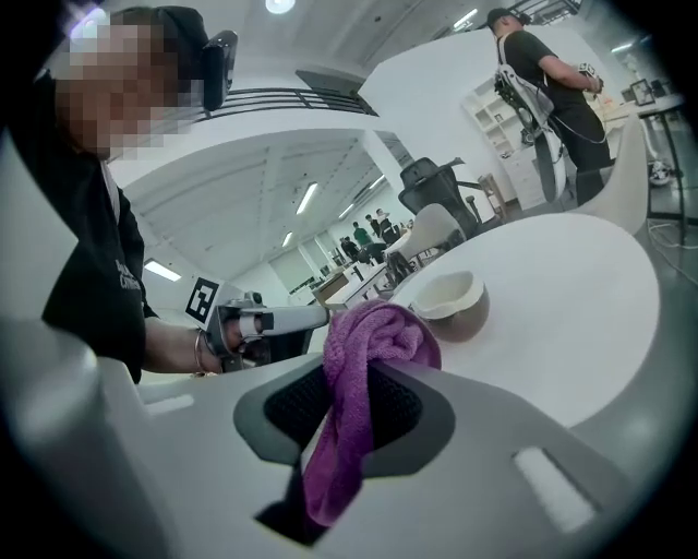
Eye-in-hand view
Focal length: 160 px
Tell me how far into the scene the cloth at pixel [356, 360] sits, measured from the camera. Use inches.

3

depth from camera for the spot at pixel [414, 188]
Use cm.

122

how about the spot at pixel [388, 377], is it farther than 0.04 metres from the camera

Yep.

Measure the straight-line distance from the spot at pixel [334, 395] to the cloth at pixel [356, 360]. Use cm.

3

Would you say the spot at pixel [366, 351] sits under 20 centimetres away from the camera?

Yep.

